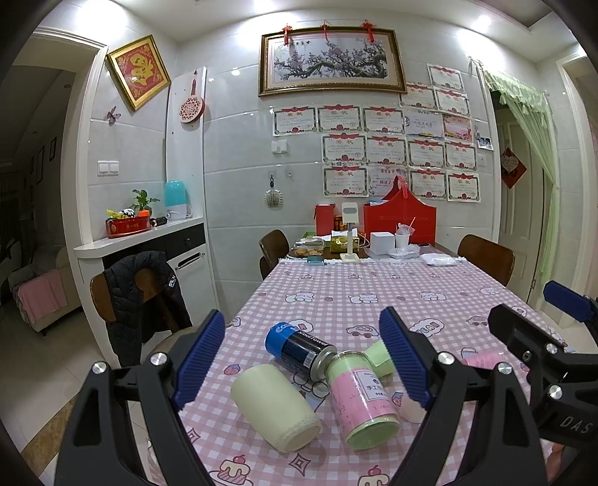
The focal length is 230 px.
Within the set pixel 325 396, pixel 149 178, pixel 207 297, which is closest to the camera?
pixel 325 396

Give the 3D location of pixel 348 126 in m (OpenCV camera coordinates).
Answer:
(0.289, -0.764, 1.251)

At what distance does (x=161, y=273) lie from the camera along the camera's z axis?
888 millimetres

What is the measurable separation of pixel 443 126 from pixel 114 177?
6.826 ft

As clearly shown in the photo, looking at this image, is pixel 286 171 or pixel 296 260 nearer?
pixel 296 260

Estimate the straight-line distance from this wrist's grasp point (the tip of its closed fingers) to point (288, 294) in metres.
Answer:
0.538

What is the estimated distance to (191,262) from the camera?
1.384m

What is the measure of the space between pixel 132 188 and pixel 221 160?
0.637 m

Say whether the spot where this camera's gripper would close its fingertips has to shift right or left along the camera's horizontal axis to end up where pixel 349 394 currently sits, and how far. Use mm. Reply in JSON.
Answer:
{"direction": "right", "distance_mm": 57}

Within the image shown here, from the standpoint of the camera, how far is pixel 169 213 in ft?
4.495

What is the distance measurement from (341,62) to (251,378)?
1.666 m

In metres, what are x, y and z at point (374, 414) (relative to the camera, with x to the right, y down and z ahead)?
(0.077, 0.174, 0.191)

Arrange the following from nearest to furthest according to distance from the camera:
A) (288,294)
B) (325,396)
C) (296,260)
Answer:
(325,396)
(288,294)
(296,260)

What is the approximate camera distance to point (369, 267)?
2.769 feet

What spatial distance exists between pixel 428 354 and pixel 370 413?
178 millimetres

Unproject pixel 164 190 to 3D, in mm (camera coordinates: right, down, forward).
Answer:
(-973, -424, 1392)

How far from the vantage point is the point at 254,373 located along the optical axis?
252mm

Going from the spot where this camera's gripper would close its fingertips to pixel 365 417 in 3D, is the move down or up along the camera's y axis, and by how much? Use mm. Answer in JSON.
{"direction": "down", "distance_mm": 142}

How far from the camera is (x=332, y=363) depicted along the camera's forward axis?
0.296 metres

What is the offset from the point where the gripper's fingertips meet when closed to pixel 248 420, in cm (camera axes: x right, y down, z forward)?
(-6.4, 16.9, 8.6)

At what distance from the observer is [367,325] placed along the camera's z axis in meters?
0.477

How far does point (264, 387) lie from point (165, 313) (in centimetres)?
92.9

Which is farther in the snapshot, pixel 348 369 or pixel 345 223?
pixel 345 223

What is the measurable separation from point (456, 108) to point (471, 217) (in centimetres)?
77.0

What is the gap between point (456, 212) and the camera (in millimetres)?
1264

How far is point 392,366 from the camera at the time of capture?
30.3 centimetres
